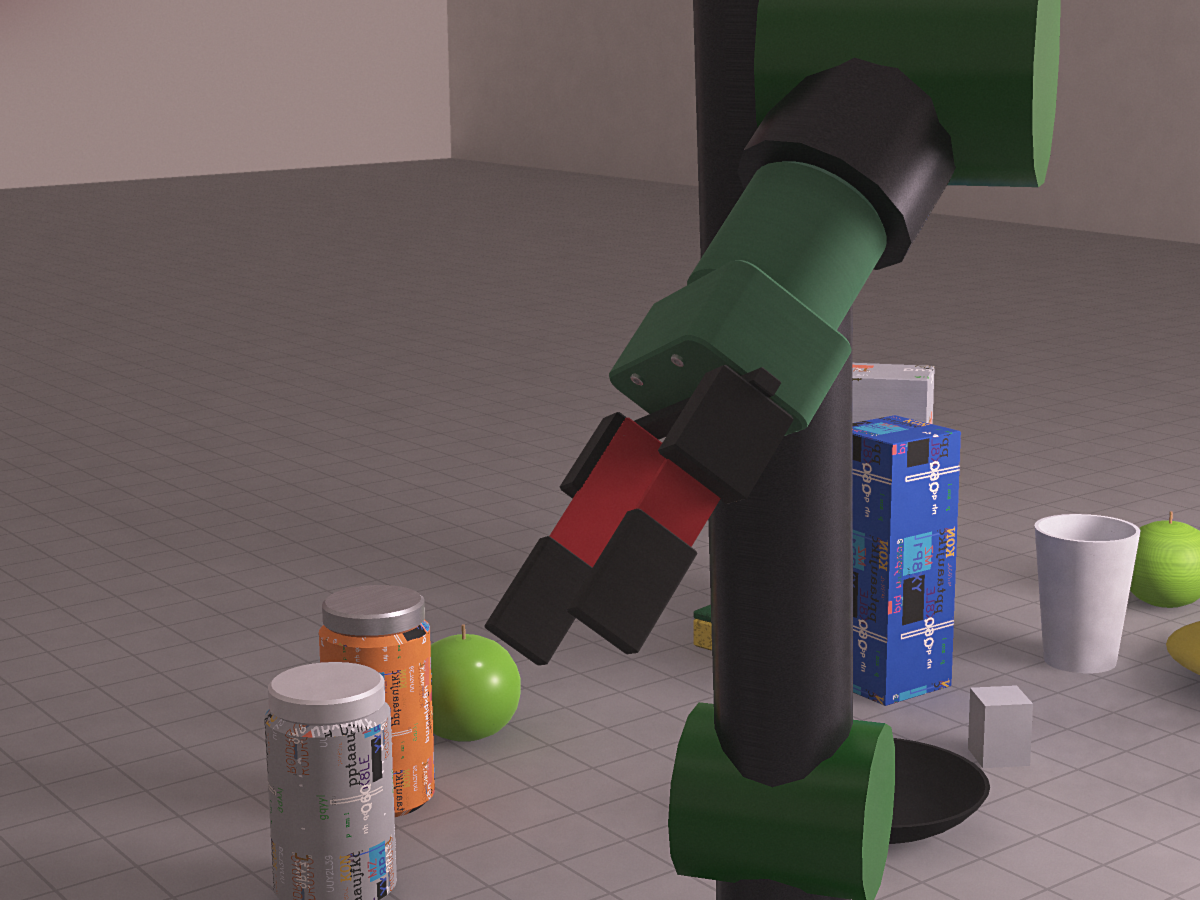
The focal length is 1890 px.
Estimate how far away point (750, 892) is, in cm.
93.5
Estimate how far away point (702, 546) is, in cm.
179.6
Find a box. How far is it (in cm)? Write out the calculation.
Location: (903, 557)
Edges: (907, 418), (907, 699)
Apparent size = 699 − 418 = 281 px
True size ≈ 20.8 cm
Distance = focal length × true size / apparent size = 1890 × 20.8 / 281 = 139.9 cm
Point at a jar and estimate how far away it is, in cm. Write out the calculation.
Location: (330, 783)
Edges: (268, 784), (392, 779)
Apparent size = √((392 − 268)² + (784 − 779)²) = 124 px
True size ≈ 7.0 cm
Distance = focal length × true size / apparent size = 1890 × 7.0 / 124 = 106.7 cm
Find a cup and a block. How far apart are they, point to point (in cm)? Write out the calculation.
Cup: at (1084, 588), depth ≈ 143.0 cm
Block: at (1000, 726), depth ≈ 127.2 cm
Difference across the image ≈ 12.7 cm
Depth difference = 143.0 − 127.2 = 15.8 cm
Distance = √(difference across the image² + depth difference²) = √(12.7² + 15.8²) = 20.3 cm
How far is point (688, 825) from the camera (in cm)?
92.4
